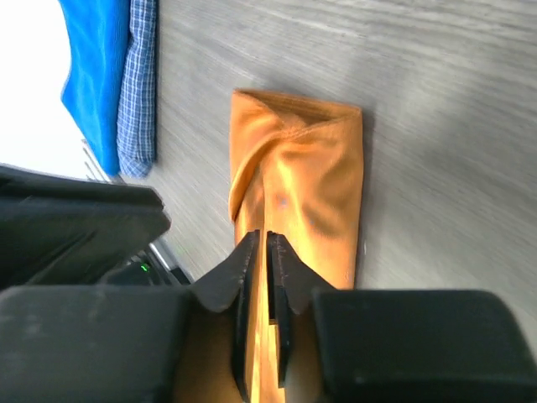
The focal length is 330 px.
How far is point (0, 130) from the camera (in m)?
0.504
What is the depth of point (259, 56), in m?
0.191
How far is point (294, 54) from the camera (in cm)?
17.1
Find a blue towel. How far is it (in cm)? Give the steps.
Position in the image: (137, 100)
Edge pixels: (122, 88), (155, 89)
Size in the image = sqrt((155 - 122)^2 + (89 - 88)^2) = 33 px
Real size ≈ 2.9 cm
Distance = focal length * real size / size in the image = 330 * 2.9 / 33 = 29.0 cm
